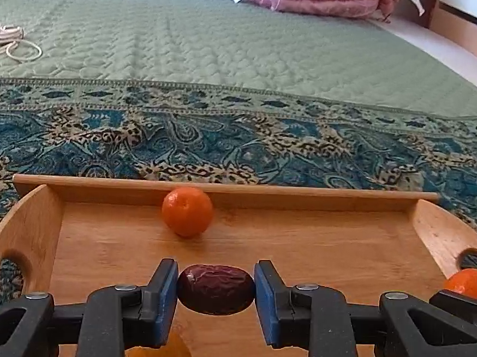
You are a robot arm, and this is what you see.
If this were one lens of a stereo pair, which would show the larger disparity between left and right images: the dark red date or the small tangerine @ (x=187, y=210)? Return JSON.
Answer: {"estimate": "the dark red date"}
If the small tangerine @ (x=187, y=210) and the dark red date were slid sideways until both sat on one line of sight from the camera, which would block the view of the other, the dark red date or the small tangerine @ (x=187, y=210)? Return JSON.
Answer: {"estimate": "the dark red date"}
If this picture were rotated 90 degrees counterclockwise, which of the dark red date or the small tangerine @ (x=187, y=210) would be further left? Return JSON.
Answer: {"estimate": "the small tangerine"}
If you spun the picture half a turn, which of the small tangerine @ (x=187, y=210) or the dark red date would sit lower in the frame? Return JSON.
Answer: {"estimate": "the small tangerine"}
